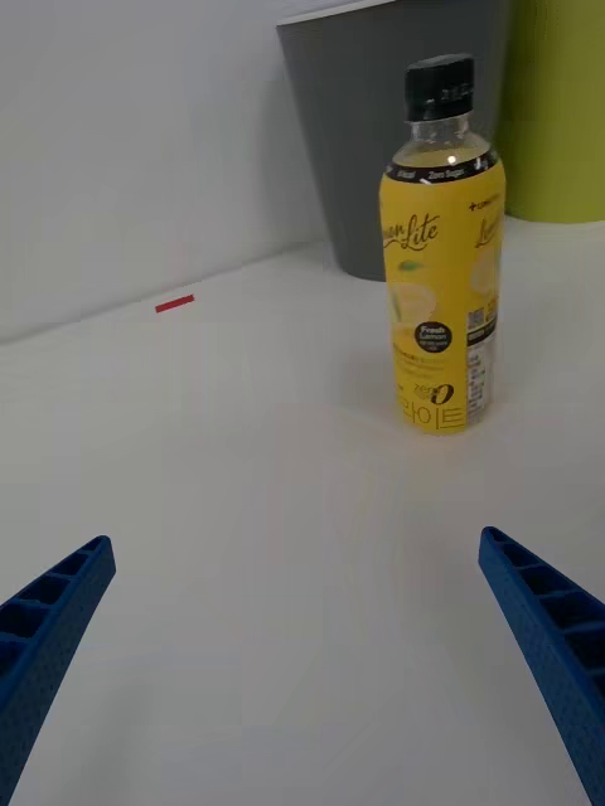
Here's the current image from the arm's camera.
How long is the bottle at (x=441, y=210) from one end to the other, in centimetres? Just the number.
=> 20.4
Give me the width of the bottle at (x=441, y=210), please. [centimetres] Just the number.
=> 5.9
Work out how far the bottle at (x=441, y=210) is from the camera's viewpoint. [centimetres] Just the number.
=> 23.5
